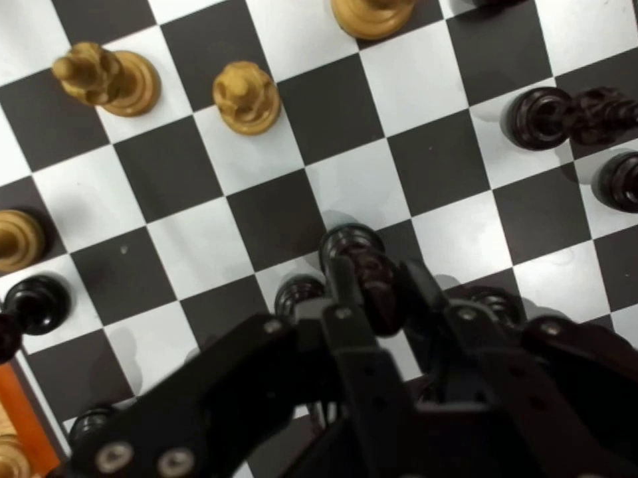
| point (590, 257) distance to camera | 243 millimeters. |
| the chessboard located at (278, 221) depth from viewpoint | 229 millimeters. |
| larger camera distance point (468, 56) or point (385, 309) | Point (468, 56). |
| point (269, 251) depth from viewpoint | 232 millimeters. |
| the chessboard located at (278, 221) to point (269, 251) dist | 15 millimeters. |
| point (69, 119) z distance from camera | 214 millimeters. |
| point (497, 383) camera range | 95 millimeters. |
